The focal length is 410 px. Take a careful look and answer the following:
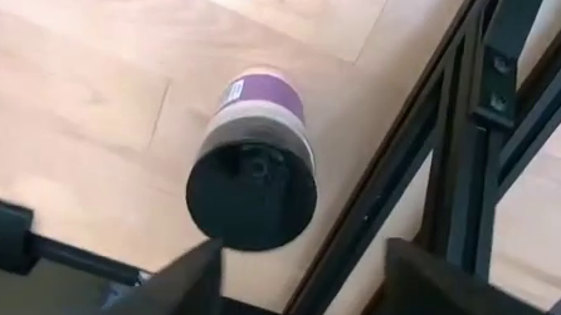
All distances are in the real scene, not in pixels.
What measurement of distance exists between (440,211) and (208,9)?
0.498ft

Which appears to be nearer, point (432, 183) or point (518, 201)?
point (432, 183)

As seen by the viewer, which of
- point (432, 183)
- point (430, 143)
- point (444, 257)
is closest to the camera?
point (444, 257)

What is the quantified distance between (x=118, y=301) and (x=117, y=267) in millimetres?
244

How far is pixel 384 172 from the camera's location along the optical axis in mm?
238

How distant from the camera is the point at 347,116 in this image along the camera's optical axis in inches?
9.50

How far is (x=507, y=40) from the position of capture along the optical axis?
0.184 metres

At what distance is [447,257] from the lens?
155 millimetres

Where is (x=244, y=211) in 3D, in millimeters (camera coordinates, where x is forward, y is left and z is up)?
(140, 12, -19)

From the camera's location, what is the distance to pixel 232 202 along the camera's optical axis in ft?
0.455

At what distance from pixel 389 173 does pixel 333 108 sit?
50 millimetres

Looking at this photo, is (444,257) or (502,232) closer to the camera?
(444,257)

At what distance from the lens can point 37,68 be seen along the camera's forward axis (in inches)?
9.04

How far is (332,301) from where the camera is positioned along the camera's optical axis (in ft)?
0.926

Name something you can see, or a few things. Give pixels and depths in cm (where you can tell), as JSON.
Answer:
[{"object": "spice jar", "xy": [252, 175], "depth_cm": 13.5}, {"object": "black frame rail", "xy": [428, 143]}]

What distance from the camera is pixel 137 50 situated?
0.226 metres

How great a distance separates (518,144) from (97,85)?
9.21 inches

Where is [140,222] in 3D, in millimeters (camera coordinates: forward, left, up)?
(273, 96, -45)
